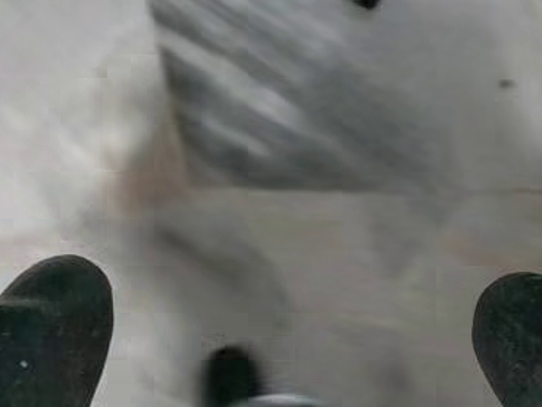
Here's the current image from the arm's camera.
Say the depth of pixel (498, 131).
Approximately 80.9 centimeters.
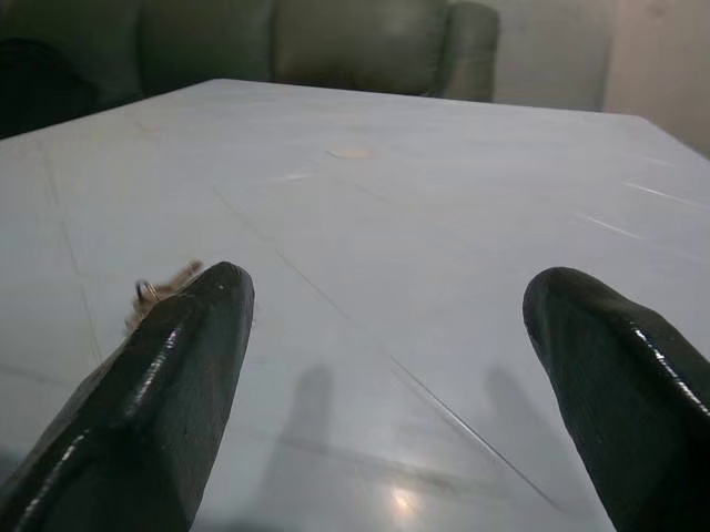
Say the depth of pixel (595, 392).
Approximately 7.7 centimeters.
